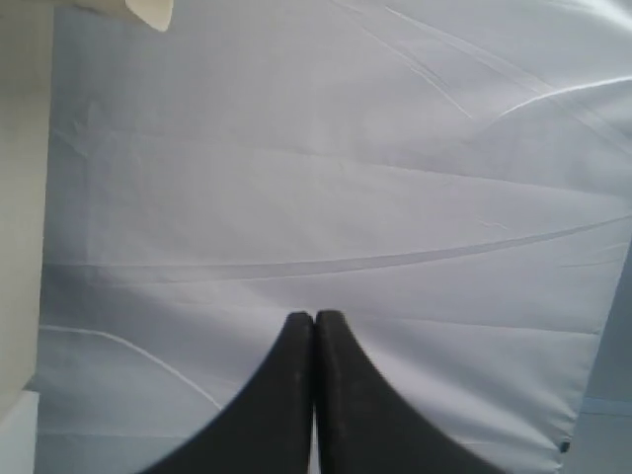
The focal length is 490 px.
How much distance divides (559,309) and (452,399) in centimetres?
25.2

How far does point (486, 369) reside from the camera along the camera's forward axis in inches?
35.11

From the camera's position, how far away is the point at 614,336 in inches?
35.77

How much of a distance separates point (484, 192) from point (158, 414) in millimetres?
674

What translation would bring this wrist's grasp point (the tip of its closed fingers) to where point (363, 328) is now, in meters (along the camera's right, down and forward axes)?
(0.087, 0.163, 0.729)

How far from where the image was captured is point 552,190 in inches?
32.96

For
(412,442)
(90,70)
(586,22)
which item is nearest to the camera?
(412,442)

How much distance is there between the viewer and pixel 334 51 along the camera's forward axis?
30.01 inches

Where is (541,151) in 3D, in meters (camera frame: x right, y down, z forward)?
(0.381, -0.110, 0.823)

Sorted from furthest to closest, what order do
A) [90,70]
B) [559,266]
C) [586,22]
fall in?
1. [559,266]
2. [586,22]
3. [90,70]

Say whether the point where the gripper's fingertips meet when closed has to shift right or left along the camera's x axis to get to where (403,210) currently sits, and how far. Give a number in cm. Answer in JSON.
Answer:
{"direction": "right", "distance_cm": 15.0}

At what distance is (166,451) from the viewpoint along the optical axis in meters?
0.858

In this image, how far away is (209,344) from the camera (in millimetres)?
827

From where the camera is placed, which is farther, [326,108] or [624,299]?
[624,299]

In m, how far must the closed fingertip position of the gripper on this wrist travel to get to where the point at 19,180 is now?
0.574

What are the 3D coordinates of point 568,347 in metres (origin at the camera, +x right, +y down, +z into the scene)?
(0.466, 0.239, 0.902)

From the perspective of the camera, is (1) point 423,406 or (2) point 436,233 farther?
(1) point 423,406

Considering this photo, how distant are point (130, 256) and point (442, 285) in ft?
1.726

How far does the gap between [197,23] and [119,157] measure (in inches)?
9.32

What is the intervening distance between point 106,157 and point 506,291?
70.6 cm

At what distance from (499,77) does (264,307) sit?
54.1cm

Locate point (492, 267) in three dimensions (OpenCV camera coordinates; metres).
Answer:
(0.310, 0.088, 0.852)

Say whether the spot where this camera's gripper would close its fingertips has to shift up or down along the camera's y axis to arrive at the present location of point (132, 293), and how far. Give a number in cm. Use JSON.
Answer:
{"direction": "down", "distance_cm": 9.4}

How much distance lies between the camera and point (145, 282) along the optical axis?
31.36 inches

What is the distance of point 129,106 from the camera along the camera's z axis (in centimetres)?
74.6

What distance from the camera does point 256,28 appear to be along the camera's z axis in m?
0.745
